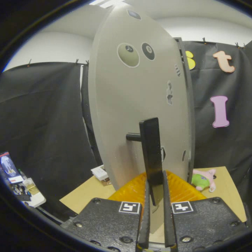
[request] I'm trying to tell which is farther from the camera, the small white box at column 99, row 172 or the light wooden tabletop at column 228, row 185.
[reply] The small white box.
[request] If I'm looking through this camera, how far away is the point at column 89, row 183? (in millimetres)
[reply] 831 mm.
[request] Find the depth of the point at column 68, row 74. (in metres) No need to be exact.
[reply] 1.15 m.
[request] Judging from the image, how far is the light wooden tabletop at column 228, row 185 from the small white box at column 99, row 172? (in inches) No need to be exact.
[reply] 37 in.
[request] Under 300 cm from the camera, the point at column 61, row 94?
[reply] Yes.
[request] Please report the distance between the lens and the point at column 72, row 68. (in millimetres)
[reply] 1173 mm.
